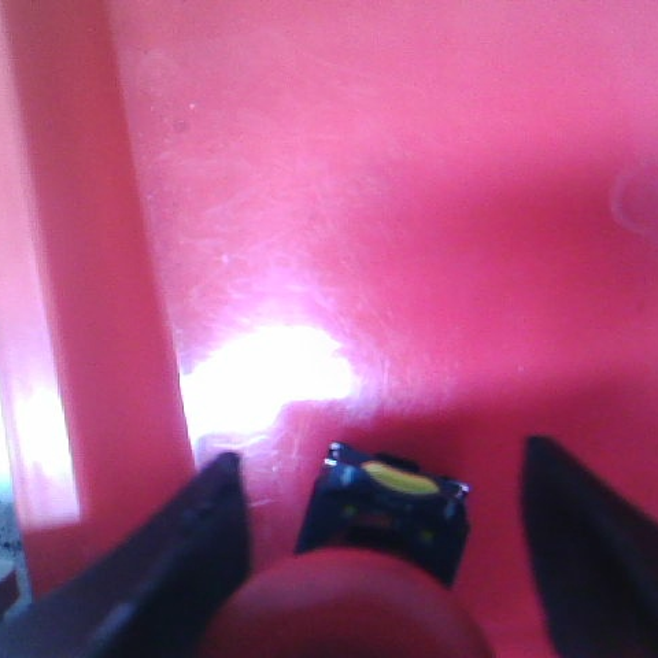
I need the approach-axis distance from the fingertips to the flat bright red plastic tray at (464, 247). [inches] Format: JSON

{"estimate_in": 2.1}

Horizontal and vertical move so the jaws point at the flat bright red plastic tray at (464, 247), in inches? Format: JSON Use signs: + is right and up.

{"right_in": 0.7, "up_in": 1.2}

